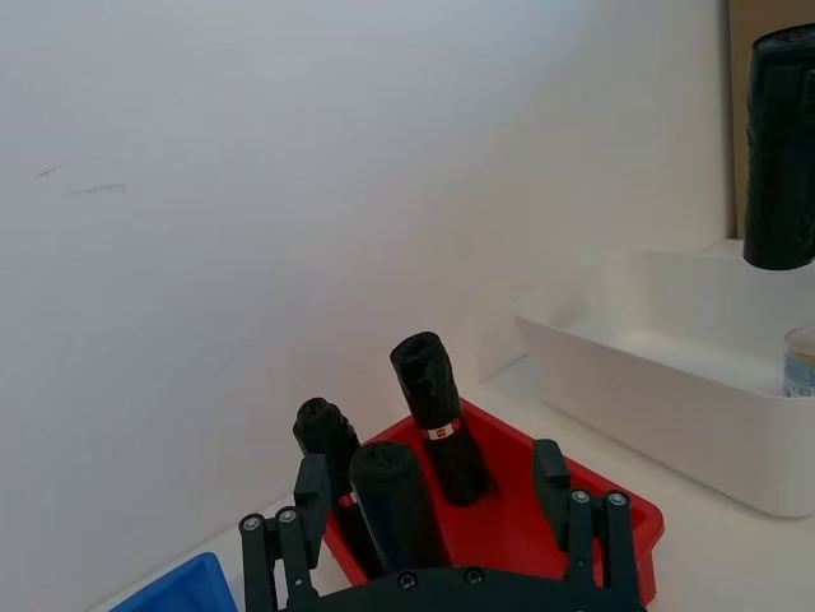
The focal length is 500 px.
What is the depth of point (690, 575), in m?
0.343
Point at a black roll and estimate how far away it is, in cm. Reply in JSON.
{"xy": [420, 360], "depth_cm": 39.1}
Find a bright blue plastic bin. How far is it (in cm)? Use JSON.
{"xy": [194, 587], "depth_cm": 38.0}
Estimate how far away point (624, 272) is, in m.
0.605
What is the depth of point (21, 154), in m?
0.383
